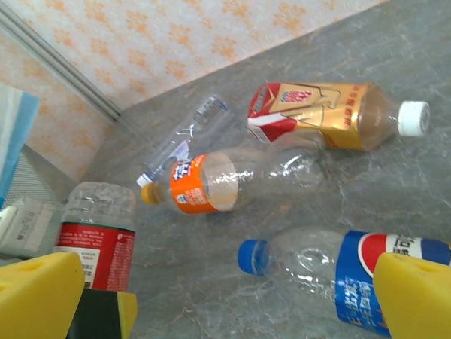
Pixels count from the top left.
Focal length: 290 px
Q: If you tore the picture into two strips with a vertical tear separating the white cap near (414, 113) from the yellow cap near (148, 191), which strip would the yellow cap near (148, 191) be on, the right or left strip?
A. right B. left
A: B
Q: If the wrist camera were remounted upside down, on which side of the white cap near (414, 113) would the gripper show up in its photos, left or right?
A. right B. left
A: A
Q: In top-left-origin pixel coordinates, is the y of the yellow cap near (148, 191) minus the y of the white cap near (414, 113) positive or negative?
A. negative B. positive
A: B
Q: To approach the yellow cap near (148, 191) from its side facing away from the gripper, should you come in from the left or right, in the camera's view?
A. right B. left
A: B
